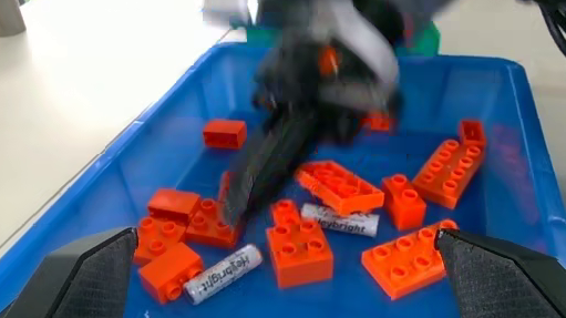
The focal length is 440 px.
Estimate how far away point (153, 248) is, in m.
0.252
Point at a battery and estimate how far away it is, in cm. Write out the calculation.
Pixel: (223, 274)
Opposite edges: (189, 295), (259, 250)
Apparent size = sqrt((259 - 189)**2 + (295 - 250)**2) = 83 px
True size ~ 4.5 cm
Distance = focal length * true size / apparent size = 440 * 4.5 / 83 = 23.9 cm
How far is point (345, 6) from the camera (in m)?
0.185
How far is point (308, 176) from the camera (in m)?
0.274
